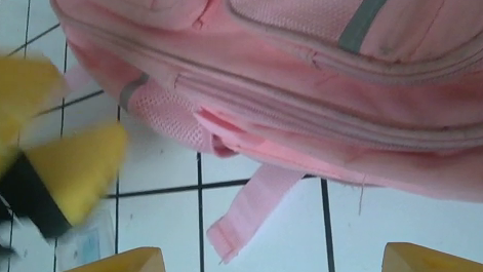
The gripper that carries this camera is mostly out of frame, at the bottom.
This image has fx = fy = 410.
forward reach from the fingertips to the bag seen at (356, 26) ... 0.085 m
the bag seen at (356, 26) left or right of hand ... right
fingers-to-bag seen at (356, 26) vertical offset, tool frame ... up: 0.035 m
